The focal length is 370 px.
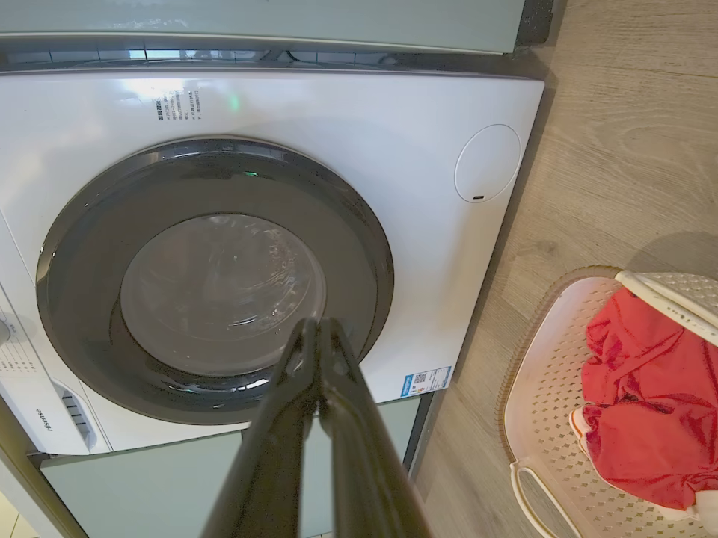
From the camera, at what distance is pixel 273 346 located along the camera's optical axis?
619 millimetres

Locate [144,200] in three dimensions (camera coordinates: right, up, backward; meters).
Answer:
(-0.247, 0.079, -0.396)

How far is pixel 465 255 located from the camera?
65.1cm

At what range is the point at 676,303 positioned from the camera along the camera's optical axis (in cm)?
31.4

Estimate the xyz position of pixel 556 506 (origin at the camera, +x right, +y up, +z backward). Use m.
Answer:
(0.231, -0.279, -0.450)

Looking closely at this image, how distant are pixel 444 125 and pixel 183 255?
1.318 ft

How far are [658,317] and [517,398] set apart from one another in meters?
0.189

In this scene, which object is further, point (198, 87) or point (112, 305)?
point (112, 305)

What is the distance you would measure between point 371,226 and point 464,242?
0.666ft

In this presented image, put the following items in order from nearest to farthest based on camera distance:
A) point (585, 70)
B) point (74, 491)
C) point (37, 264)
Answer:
point (37, 264) < point (585, 70) < point (74, 491)

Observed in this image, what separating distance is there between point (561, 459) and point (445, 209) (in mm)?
368

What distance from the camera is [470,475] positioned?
85.2 centimetres

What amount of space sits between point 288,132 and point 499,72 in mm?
313

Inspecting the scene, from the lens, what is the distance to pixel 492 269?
720mm

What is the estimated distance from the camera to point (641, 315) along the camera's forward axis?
0.389 meters

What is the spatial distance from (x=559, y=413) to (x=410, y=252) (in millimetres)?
297

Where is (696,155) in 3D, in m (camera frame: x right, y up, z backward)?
(0.355, 0.120, -0.413)

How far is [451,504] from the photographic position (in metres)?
0.941

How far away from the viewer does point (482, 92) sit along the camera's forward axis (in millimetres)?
516

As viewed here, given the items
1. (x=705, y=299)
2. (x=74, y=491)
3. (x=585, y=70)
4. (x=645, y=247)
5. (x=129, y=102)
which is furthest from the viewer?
(x=74, y=491)

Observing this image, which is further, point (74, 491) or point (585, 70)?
point (74, 491)

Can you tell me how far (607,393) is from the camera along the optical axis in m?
0.445

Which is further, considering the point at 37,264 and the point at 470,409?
the point at 470,409
